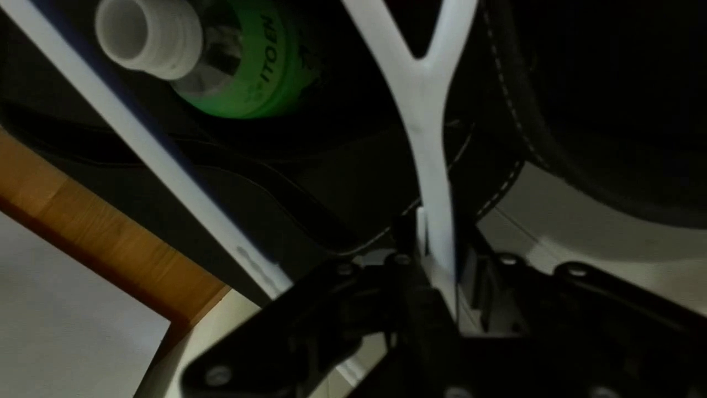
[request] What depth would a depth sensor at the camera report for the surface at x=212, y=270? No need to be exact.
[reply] Approx. 0.48 m
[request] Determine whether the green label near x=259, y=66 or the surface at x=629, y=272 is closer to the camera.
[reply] The green label near x=259, y=66
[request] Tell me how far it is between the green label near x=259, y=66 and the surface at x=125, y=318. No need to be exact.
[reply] Approx. 0.88 m
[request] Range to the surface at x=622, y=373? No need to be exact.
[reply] Approx. 0.07 m
